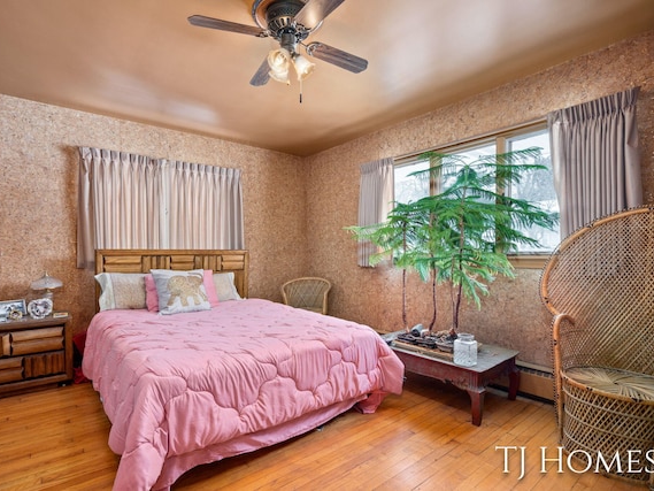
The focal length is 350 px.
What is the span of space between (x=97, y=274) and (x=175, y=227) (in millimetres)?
933

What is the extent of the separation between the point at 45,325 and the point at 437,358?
3235 millimetres

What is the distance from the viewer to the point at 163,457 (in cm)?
158

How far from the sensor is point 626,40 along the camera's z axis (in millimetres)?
2446

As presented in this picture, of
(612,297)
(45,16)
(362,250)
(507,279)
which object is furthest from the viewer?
(362,250)

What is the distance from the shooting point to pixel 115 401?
1.87m

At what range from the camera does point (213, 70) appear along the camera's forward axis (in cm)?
267

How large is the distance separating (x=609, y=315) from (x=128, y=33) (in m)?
3.61

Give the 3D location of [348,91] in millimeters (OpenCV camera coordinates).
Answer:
(188, -1360, 3093)

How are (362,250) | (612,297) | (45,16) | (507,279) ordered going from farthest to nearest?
(362,250), (507,279), (612,297), (45,16)

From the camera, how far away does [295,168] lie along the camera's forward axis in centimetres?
509

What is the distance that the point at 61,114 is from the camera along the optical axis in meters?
3.31

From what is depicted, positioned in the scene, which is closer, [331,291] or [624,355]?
[624,355]

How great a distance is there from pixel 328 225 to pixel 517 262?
8.04 ft

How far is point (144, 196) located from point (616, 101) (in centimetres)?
419

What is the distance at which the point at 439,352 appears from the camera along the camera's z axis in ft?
8.88

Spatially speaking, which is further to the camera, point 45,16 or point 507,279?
point 507,279

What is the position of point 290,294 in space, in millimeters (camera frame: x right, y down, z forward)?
(-506, 669, 4722)

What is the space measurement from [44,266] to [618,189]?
187 inches

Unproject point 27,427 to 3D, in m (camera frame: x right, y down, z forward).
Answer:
(-2.02, 1.22, 2.28)

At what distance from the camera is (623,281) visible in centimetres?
233

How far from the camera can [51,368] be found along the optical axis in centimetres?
290

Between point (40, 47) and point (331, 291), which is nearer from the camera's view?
point (40, 47)
